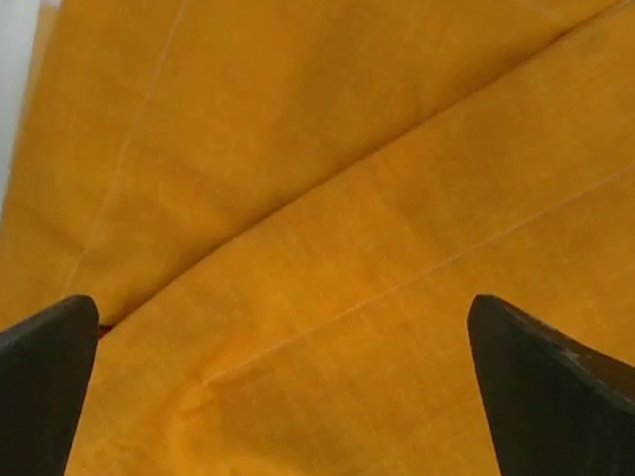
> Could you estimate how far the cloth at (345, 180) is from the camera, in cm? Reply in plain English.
From the viewpoint of this photo, the cloth at (345, 180) is 22.8 cm away.
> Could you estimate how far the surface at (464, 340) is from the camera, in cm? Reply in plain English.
From the viewpoint of this photo, the surface at (464, 340) is 23.3 cm away.
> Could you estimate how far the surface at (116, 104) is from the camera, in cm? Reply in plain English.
From the viewpoint of this photo, the surface at (116, 104) is 23.8 cm away.
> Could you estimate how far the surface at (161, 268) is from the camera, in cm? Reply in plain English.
From the viewpoint of this photo, the surface at (161, 268) is 25.1 cm away.
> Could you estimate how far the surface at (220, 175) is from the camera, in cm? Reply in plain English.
From the viewpoint of this photo, the surface at (220, 175) is 24.1 cm away.
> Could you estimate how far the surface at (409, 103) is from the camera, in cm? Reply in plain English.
From the viewpoint of this photo, the surface at (409, 103) is 21.6 cm away.
